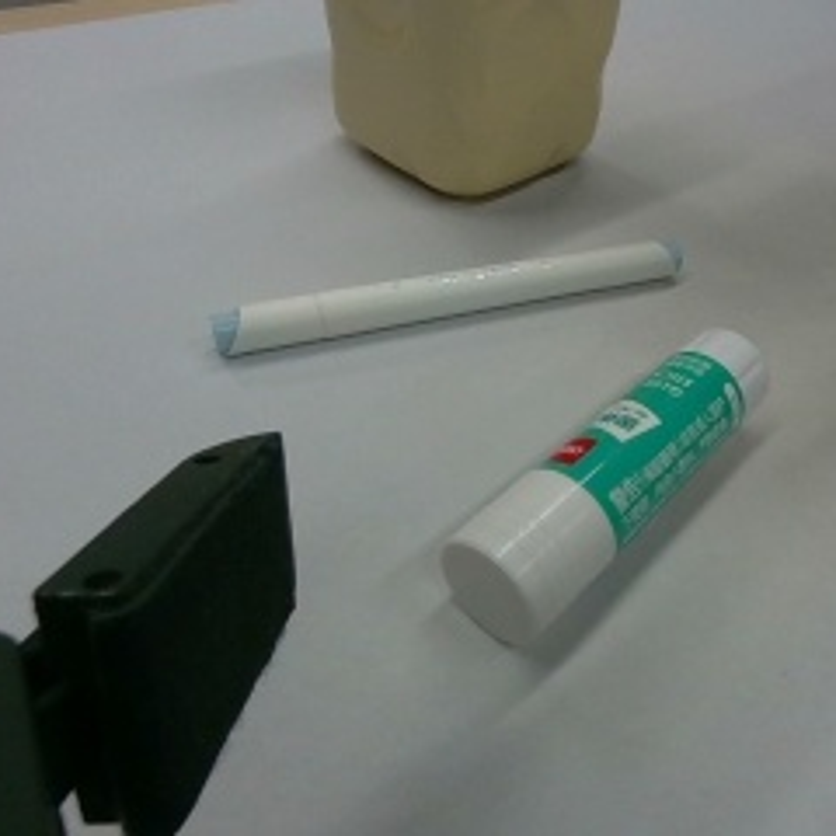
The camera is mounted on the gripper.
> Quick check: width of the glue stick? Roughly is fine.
1in
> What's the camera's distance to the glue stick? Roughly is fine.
6in
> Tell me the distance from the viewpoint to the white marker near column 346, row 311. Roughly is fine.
8in
